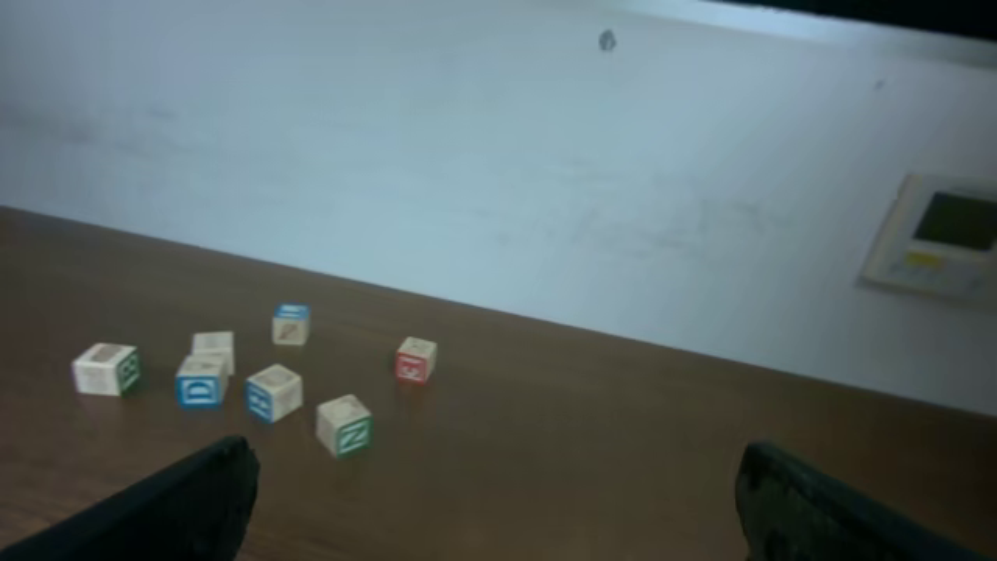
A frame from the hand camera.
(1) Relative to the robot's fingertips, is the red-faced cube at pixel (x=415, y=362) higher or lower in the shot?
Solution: The red-faced cube at pixel (x=415, y=362) is higher in the shot.
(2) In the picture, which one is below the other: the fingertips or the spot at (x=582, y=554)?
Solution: The spot at (x=582, y=554) appears below the fingertips in the picture.
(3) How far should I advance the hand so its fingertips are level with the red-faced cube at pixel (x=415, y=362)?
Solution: Approximately 33.1 centimeters.
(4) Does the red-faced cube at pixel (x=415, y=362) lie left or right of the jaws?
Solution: From what I can see, left.
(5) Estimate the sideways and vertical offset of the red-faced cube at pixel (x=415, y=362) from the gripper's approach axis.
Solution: The gripper should go 7.7 centimeters to the left and 20.0 centimeters down.
